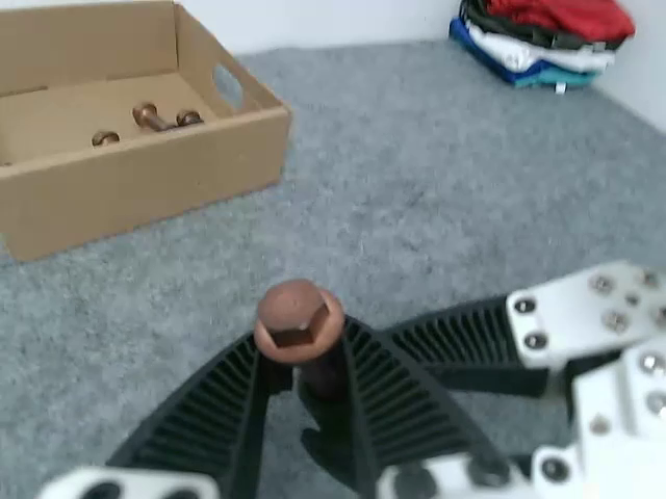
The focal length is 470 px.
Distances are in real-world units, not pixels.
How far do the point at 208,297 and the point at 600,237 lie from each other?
13.45 inches

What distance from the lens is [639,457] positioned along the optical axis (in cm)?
8.6

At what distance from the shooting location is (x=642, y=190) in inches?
19.10

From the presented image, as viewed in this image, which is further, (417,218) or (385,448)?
(417,218)

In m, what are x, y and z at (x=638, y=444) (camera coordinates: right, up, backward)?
(0.057, -0.036, -0.088)

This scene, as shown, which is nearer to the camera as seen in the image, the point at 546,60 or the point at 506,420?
the point at 506,420

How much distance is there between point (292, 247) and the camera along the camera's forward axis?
1.099 ft

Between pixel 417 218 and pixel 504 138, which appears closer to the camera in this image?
pixel 417 218

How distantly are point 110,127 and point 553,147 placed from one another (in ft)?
1.44

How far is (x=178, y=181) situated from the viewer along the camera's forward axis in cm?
31.2

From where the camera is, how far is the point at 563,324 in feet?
0.37

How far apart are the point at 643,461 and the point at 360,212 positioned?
30.0 cm

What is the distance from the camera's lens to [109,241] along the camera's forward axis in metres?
0.31

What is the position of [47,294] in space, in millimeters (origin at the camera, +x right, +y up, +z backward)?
(-164, -26, -273)

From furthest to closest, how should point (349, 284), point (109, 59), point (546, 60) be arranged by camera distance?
1. point (546, 60)
2. point (109, 59)
3. point (349, 284)

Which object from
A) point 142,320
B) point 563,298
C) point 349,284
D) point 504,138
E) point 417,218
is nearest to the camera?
point 563,298

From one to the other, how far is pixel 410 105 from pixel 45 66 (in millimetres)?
343

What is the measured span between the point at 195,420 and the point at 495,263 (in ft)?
1.06

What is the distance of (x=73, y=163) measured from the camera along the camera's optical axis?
25.7 cm

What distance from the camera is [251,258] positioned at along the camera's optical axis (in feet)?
1.05

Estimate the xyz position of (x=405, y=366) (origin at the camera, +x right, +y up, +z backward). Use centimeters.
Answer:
(1.5, -2.4, -9.6)

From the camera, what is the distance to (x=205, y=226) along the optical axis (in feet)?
1.09

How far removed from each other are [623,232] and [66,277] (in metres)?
0.45
